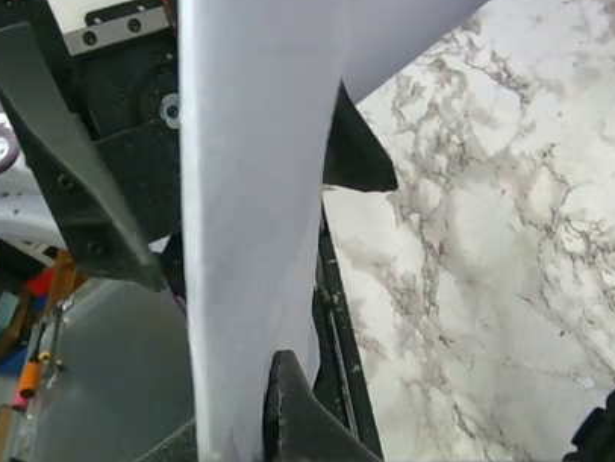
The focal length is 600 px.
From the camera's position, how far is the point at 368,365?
0.494m

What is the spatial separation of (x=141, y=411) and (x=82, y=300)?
34.4 cm

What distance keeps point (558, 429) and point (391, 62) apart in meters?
0.511

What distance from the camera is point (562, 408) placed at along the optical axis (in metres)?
0.370

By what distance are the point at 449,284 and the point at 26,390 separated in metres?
0.681

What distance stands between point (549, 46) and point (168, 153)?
17.26 inches

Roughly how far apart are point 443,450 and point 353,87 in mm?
491

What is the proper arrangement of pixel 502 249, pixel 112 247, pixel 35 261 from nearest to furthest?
1. pixel 112 247
2. pixel 502 249
3. pixel 35 261

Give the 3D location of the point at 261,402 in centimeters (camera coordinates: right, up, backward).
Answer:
(-0.8, -3.0, -10.1)

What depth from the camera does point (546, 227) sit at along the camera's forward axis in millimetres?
457

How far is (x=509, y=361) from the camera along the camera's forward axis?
413 millimetres

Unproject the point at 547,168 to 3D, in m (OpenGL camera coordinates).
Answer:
(0.194, 0.050, -0.489)

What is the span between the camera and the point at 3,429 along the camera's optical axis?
1955 millimetres

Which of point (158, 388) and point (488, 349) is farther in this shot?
point (158, 388)

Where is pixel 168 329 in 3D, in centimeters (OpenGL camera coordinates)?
(-17.3, -12.3, -73.2)

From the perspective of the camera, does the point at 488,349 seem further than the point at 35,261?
No

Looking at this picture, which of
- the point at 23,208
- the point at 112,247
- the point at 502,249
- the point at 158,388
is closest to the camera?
the point at 112,247

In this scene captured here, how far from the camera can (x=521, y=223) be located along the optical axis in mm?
475

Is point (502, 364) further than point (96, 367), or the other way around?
point (96, 367)

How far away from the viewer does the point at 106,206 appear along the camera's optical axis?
8.15 inches

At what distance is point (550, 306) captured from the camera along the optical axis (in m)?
0.417

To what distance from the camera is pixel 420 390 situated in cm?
44.7

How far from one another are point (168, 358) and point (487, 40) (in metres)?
0.499
